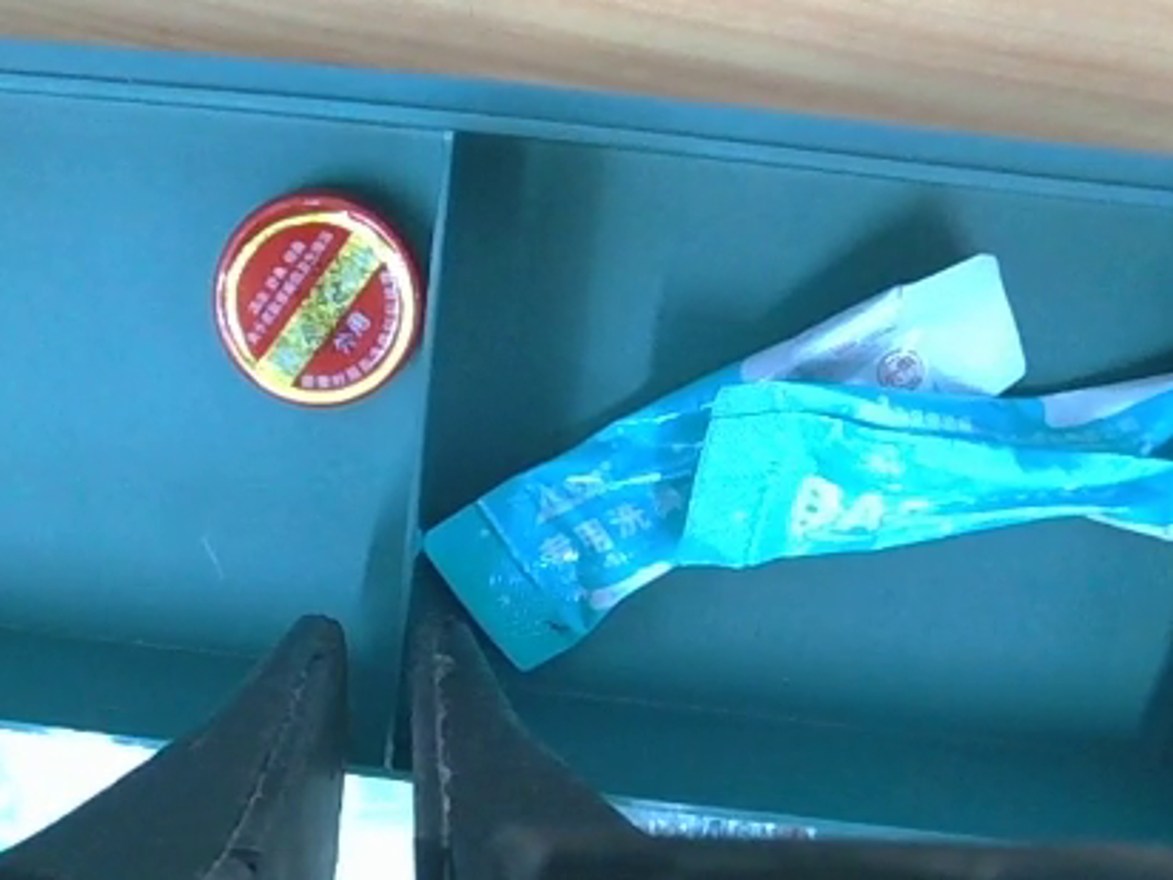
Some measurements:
To tow the blue sachet at (x=872, y=465) toward the nearer side edge of the picture, do you pull it left? no
For someone being photographed and looking back at this camera, is the round red tin at (x=314, y=300) on their right or left? right
